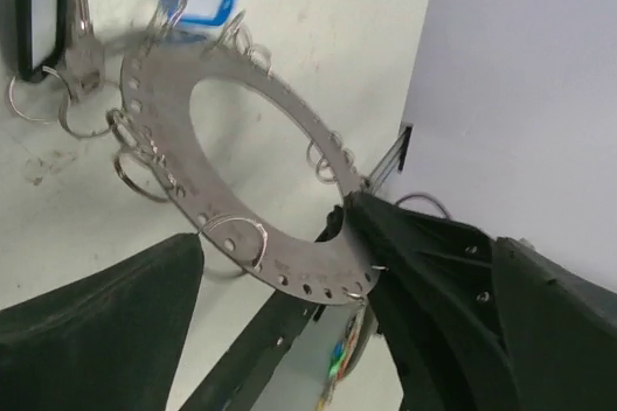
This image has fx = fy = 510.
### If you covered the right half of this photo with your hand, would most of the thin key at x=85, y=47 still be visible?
Yes.

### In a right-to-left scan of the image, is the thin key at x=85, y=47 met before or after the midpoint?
After.

